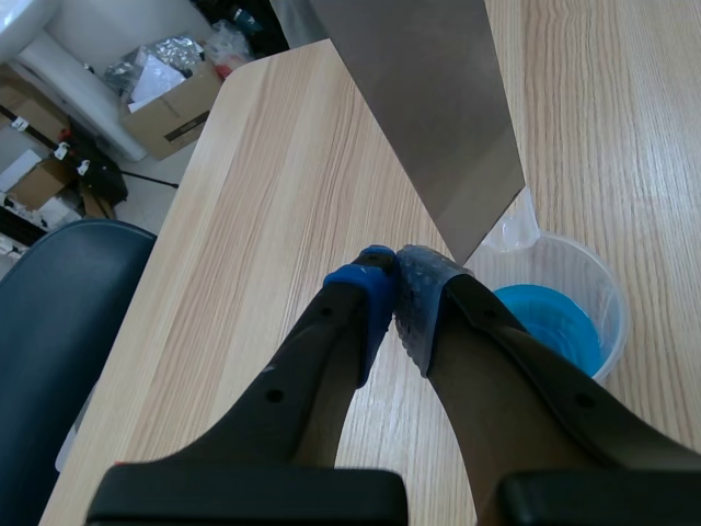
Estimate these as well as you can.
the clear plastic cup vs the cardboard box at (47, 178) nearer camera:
the clear plastic cup
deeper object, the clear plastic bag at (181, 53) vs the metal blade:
the clear plastic bag
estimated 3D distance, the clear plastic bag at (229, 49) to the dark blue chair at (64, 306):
175.6 cm
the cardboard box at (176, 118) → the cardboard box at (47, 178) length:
57.8 cm
